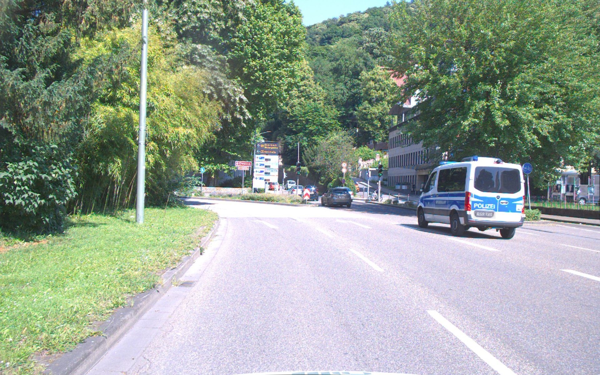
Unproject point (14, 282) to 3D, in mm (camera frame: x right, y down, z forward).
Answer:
(-3828, 1230, 6655)

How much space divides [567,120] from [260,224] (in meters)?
17.5

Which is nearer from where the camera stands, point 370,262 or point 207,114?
point 370,262

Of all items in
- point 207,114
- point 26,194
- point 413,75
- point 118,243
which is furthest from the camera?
point 413,75

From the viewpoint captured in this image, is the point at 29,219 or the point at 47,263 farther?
the point at 29,219

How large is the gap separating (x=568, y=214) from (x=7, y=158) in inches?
1343

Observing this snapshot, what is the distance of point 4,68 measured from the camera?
8.26m

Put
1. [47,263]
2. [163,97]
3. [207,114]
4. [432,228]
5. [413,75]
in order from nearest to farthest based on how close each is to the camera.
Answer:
[47,263], [432,228], [163,97], [207,114], [413,75]

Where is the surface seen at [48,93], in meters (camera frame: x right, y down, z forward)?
(-4.82, -1.63, 9.49)

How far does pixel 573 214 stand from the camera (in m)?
33.7

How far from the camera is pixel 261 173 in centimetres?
4621

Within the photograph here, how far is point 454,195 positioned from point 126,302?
1313 cm

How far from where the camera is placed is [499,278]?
8.49 m

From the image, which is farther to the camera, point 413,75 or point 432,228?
point 413,75

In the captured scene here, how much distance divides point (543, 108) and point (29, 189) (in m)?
25.3

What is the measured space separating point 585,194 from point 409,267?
29.1 metres

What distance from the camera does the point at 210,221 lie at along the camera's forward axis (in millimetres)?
18142

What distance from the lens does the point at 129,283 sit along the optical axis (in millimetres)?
6533

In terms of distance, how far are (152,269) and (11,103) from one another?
397cm

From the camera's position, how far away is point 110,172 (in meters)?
16.1

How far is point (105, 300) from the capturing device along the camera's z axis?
5.66m

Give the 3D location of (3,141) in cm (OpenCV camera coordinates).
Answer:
(-549, -74, 918)

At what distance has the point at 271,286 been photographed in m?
7.55
